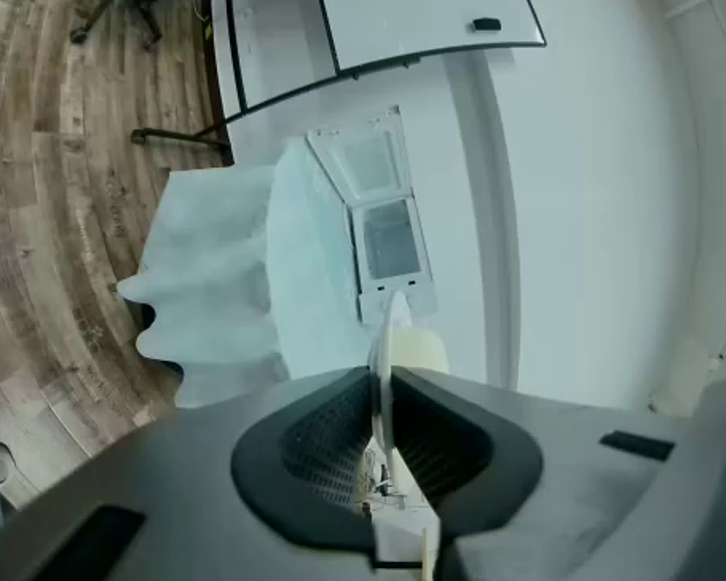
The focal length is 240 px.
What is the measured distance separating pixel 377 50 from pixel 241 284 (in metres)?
0.958

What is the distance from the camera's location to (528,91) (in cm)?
71.2

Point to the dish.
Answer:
(385, 361)

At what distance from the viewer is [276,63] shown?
0.900m

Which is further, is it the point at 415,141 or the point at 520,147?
the point at 415,141

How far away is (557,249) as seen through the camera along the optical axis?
0.997 metres

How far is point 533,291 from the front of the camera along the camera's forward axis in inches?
43.39

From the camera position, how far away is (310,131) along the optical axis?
0.532 meters

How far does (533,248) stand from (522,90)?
0.763m

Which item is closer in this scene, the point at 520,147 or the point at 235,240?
the point at 235,240

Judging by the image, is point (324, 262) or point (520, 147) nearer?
point (324, 262)

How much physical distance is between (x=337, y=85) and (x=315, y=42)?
0.942 ft

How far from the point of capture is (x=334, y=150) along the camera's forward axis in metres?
0.587

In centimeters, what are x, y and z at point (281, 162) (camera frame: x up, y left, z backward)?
(24.6, 16.4, -41.8)

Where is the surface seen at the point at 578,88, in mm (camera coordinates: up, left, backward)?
(934, -1043, -645)

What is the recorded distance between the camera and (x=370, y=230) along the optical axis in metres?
0.894

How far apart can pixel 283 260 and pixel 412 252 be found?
52.8 cm

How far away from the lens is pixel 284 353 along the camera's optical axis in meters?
0.360
